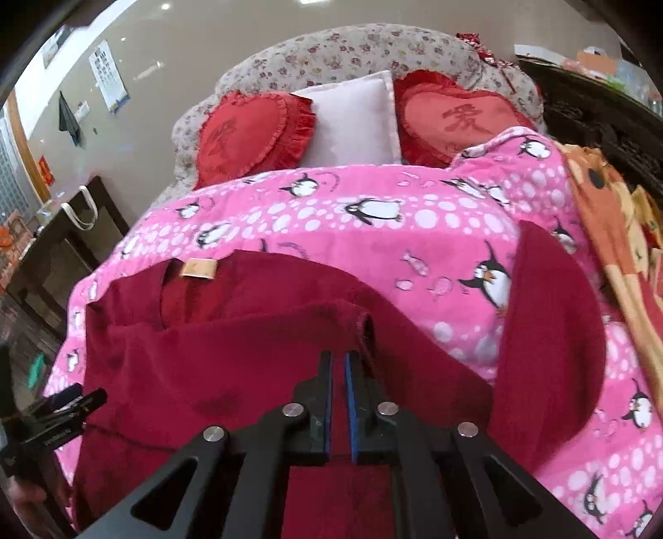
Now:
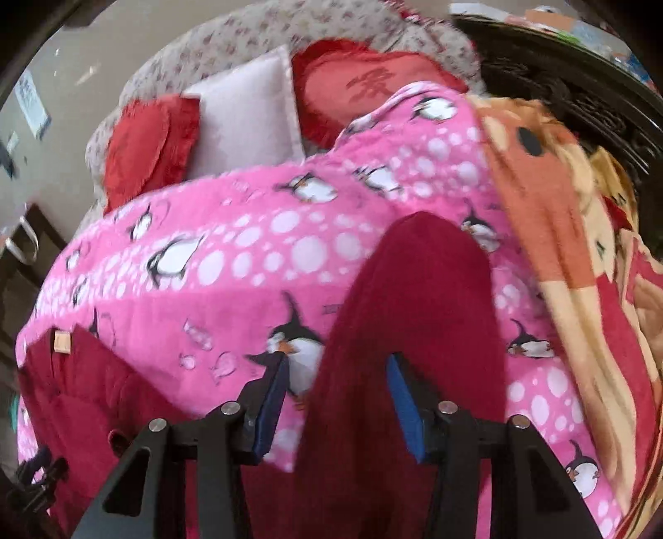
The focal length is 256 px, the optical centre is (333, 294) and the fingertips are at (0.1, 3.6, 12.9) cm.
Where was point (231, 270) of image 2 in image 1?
[445, 222]
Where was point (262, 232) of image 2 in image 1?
[456, 205]
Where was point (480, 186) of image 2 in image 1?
[565, 207]
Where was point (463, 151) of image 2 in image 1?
[556, 181]
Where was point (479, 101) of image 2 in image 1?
[562, 147]
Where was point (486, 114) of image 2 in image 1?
[569, 157]
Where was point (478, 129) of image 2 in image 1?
[565, 167]
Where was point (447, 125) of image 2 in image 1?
[545, 162]
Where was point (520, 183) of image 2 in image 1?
[591, 206]
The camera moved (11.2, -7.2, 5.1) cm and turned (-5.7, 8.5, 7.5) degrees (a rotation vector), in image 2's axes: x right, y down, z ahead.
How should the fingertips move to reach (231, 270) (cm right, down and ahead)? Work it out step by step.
Same point in image 1: (445, 222)
Lens distortion: too large to triangulate
Depth ≈ 14.0 cm
Right of the camera ≈ -5.9 cm
Down from the camera ≈ -1.4 cm
From the fingertips = (right, down, depth) − fingertips = (-5.9, -1.4, 14.0) − (0.1, 3.6, 12.9) = (-6.0, -5.0, 1.1) cm
Between the fingers? no
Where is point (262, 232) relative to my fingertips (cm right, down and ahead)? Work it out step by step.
Same point in image 1: (456, 205)
Lens distortion: too large to triangulate
Depth ≈ 15.3 cm
Right of the camera ≈ -4.5 cm
Down from the camera ≈ -3.9 cm
From the fingertips = (right, down, depth) − fingertips = (-4.5, -3.9, 15.3) − (0.1, 3.6, 12.9) = (-4.6, -7.5, 2.4) cm
Between the fingers? no
